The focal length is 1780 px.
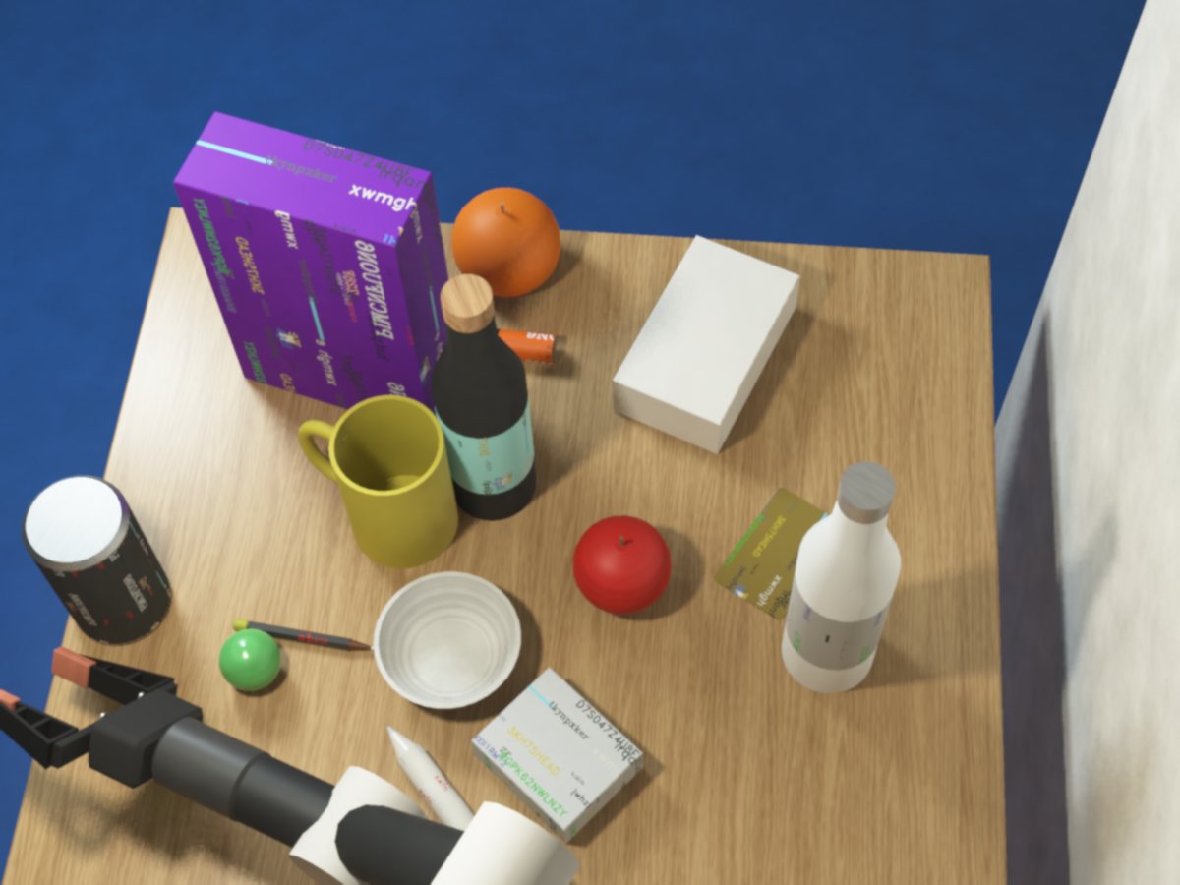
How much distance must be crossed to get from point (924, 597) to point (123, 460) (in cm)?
56.2

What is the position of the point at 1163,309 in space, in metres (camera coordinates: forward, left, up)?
(1.009, -0.325, 0.075)

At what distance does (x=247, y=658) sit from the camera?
3.721 feet

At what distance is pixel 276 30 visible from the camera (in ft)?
7.479

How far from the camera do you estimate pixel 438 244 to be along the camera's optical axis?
1137 millimetres

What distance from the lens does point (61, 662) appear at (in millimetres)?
1094

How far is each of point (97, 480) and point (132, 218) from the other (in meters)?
1.100

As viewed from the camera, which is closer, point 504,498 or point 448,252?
point 504,498

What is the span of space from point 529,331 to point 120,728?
0.436m

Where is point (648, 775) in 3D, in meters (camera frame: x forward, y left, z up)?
(1.131, -0.037, -0.211)

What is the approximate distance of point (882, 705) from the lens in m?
1.151

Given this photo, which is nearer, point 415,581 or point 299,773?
point 299,773

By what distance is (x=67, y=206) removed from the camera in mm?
2148

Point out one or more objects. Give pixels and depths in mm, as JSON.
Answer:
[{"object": "box", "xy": [705, 344], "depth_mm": 1238}, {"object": "bottle", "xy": [483, 406], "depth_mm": 1095}]

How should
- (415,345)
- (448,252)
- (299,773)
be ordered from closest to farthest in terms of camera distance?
1. (299,773)
2. (415,345)
3. (448,252)

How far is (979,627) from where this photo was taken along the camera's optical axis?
3.857ft

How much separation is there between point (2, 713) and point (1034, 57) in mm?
1633

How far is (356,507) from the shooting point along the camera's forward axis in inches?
44.97
